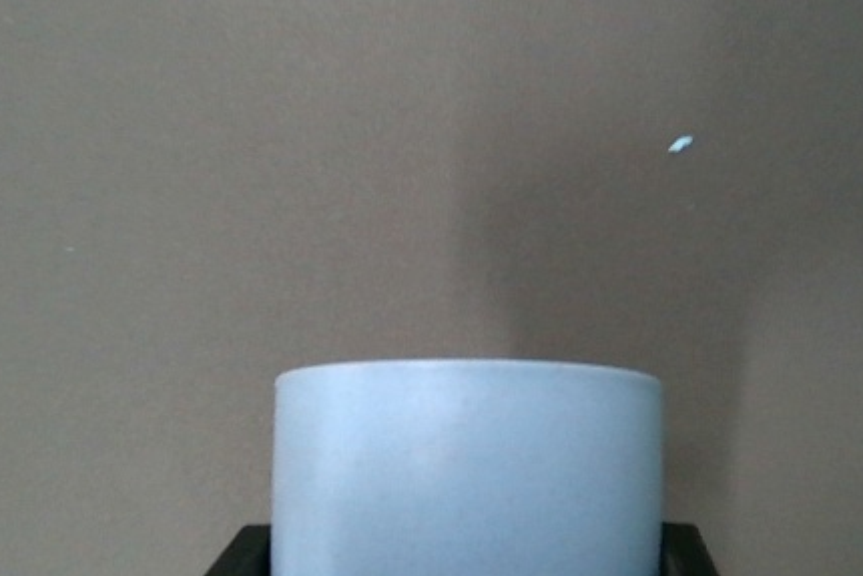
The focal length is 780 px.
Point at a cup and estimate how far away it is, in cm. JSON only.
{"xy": [466, 506], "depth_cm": 11.0}
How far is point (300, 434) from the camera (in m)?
0.124
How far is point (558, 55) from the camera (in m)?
0.254
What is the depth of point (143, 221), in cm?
26.3
